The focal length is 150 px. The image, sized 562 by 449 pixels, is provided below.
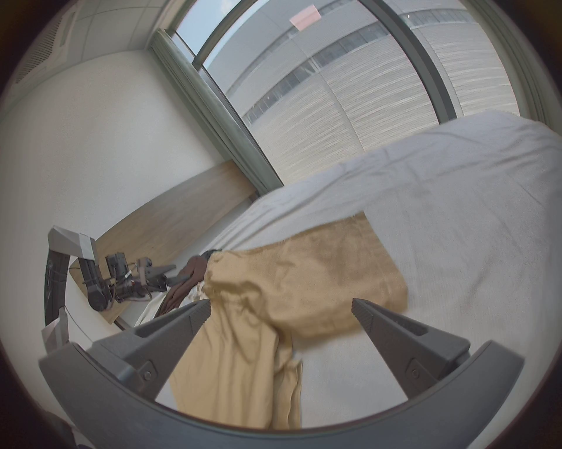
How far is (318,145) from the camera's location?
104.7 cm

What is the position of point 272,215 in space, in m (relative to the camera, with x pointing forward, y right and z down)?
(0.711, -0.036, -0.044)

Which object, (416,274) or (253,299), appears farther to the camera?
(253,299)

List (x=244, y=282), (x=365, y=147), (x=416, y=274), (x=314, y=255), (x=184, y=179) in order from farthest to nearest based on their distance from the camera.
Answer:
(x=184, y=179), (x=365, y=147), (x=314, y=255), (x=244, y=282), (x=416, y=274)

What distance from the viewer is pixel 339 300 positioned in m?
0.163

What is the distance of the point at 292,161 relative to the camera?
3.983 feet

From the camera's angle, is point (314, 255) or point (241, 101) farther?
point (241, 101)

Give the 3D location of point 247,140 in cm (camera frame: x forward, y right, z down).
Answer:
(116.0, -27.1, -70.6)

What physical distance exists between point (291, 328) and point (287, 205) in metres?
0.584

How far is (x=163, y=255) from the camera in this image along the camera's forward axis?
0.772m

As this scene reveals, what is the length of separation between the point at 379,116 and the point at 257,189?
1156mm

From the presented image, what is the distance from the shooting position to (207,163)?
1.233m

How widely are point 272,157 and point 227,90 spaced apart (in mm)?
807

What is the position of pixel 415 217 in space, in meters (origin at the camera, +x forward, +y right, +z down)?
(0.207, 0.234, -0.013)

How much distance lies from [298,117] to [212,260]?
44.36 inches

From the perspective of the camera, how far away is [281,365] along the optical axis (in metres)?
0.137

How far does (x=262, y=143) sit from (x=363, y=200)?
1166 millimetres

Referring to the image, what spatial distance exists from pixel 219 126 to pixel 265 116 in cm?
40.1

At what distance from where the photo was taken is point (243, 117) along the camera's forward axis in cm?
118.4

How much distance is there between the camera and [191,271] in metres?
0.509

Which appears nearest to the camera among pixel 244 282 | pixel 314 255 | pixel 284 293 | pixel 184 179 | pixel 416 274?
pixel 416 274

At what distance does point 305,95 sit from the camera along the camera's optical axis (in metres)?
0.870

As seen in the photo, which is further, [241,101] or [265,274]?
[241,101]
